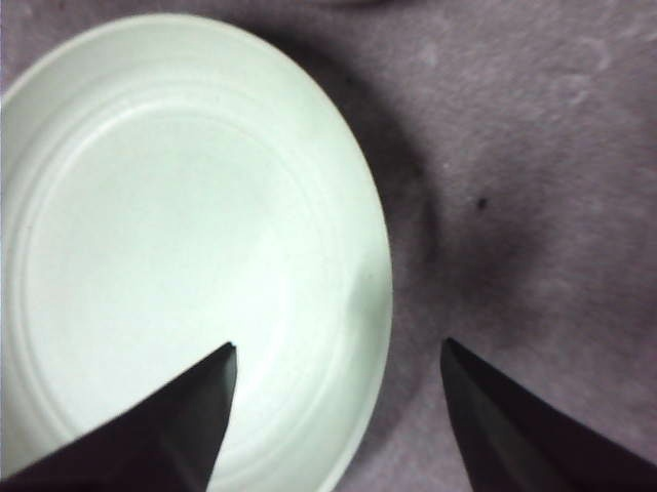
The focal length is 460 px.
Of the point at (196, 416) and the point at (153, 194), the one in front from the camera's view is the point at (196, 416).
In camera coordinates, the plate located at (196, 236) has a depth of 7 inches.
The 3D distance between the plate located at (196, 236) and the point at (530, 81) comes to 5 inches.
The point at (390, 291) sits 5 inches from the camera.
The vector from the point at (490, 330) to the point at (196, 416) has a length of 4 inches.
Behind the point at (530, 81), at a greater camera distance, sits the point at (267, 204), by 1 inch.
